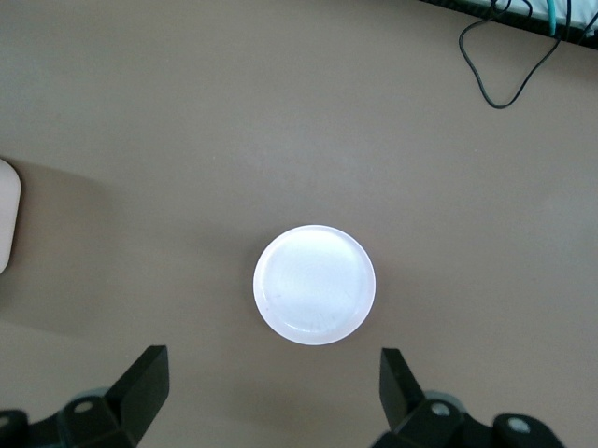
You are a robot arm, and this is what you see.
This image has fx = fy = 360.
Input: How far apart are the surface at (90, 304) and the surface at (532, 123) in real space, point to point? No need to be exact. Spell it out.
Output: seventy-four centimetres
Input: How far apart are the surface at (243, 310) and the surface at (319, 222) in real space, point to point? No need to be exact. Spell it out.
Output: eighteen centimetres
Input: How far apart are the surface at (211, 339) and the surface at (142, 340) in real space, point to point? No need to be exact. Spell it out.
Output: eleven centimetres
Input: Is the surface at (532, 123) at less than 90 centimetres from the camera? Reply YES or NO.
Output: YES
